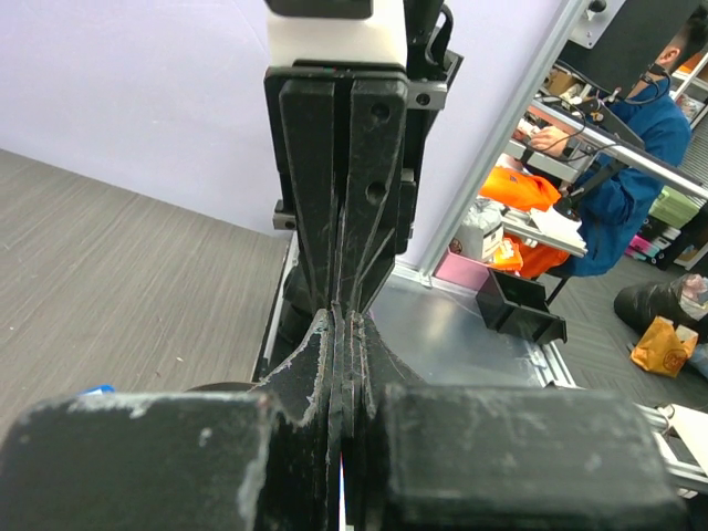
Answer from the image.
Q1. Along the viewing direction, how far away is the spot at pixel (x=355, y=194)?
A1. ~18.3 centimetres.

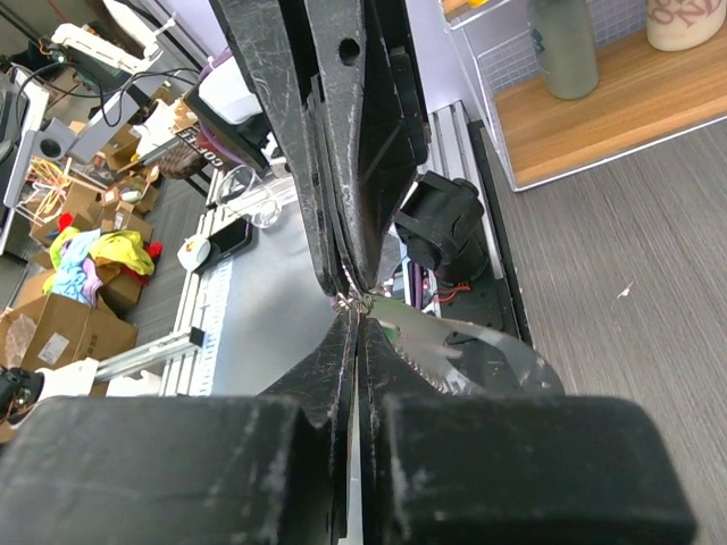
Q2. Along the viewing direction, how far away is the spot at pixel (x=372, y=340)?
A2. ~11.6 centimetres.

